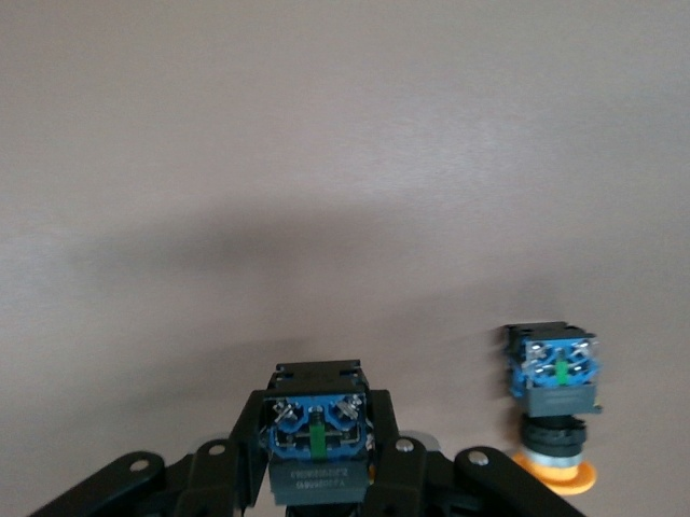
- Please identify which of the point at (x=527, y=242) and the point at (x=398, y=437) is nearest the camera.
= point at (x=398, y=437)
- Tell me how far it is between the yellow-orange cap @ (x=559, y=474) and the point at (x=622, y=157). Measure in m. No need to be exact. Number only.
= 0.16
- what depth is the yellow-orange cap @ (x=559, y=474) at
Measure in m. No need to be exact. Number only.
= 0.20
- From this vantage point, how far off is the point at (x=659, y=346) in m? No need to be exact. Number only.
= 0.22
